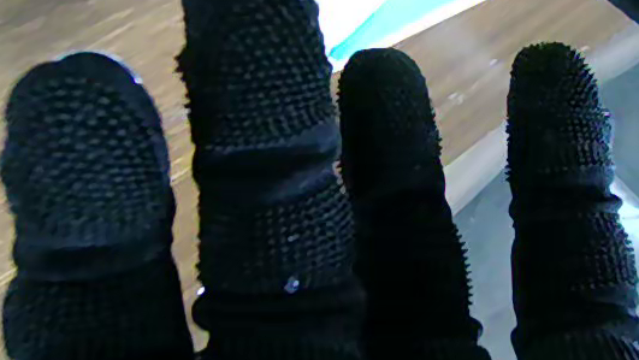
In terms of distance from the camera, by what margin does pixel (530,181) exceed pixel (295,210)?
The range offset of pixel (530,181) beyond pixel (295,210) is 4cm.
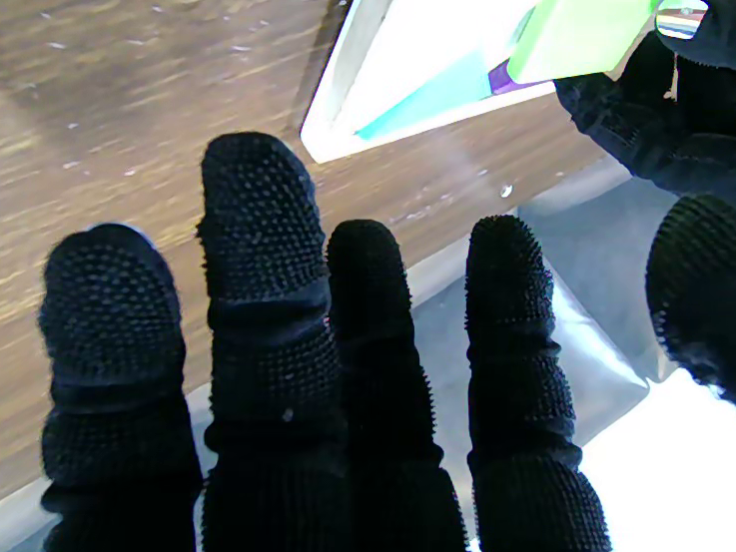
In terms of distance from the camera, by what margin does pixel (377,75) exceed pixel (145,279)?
The range offset of pixel (377,75) beyond pixel (145,279) is 8cm.
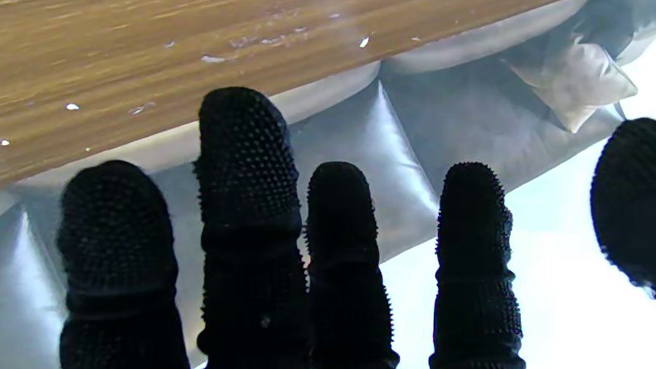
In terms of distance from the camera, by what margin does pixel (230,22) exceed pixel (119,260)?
The range offset of pixel (230,22) beyond pixel (119,260) is 19cm.
